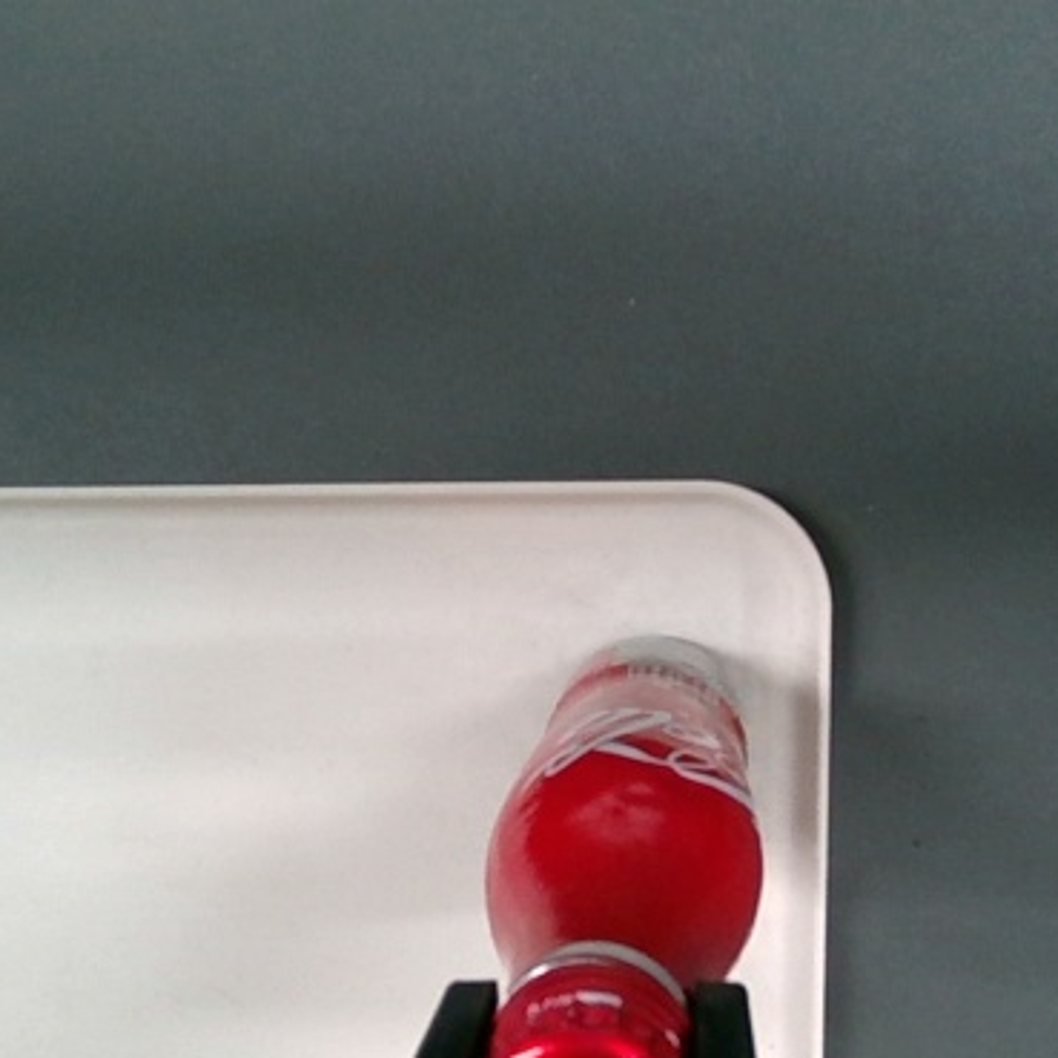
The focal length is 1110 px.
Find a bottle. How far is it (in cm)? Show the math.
Location: (626, 852)
Edges: (492, 924), (747, 933)
Size in the image = √((747 − 492)² + (933 − 924)²) = 255 px
Actual size ≈ 4.3 cm
Distance = focal length × actual size ÷ size in the image = 1110 × 4.3 ÷ 255 = 18.7 cm
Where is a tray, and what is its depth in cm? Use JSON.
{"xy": [110, 781], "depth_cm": 32.5}
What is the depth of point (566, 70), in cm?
28.7
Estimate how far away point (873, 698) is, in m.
0.305
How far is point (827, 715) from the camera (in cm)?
30.2
